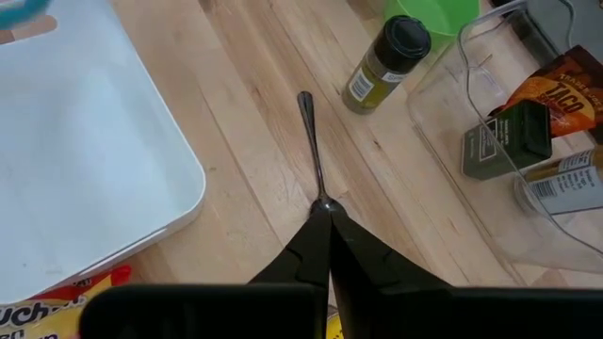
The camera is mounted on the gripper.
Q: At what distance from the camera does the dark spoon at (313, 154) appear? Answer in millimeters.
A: 320 mm
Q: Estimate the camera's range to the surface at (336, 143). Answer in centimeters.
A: 33.1 cm
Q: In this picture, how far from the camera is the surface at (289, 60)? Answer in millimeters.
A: 348 mm
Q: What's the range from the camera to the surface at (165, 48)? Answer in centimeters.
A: 31.9 cm
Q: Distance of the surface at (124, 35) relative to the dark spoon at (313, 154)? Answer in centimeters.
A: 22.6 cm
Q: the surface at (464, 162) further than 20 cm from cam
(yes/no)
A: yes
